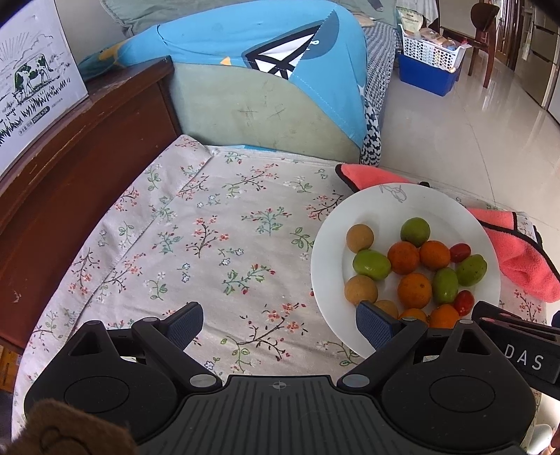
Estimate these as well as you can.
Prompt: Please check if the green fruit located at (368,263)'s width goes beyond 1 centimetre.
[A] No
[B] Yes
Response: B

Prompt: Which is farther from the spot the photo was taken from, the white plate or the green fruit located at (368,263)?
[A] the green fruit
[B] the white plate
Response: B

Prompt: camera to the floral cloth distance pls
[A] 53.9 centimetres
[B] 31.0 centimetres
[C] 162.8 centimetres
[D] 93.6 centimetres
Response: B

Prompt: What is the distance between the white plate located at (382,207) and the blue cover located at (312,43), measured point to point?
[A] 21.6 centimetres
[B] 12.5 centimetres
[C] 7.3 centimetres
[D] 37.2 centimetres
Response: A

